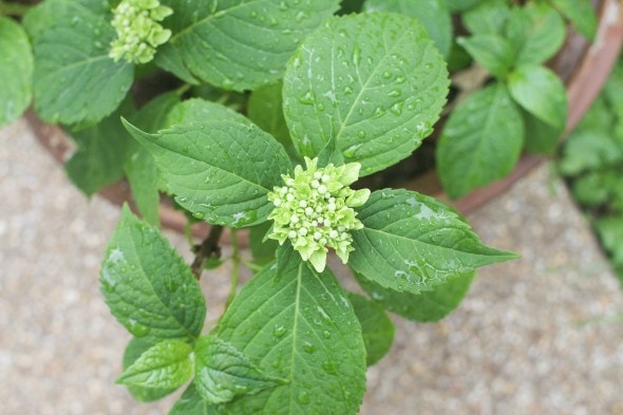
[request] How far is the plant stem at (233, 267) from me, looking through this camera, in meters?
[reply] Depth: 0.65 meters.
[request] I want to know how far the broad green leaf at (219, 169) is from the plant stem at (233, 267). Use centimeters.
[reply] The distance is about 15 centimeters.
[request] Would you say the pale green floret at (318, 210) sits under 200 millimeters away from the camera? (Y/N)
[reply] N
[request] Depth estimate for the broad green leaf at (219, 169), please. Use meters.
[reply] Looks like 0.51 meters.
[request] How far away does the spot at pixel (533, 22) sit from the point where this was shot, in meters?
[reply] Somewhere near 0.73 meters.
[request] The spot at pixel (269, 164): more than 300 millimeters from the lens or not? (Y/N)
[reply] Y
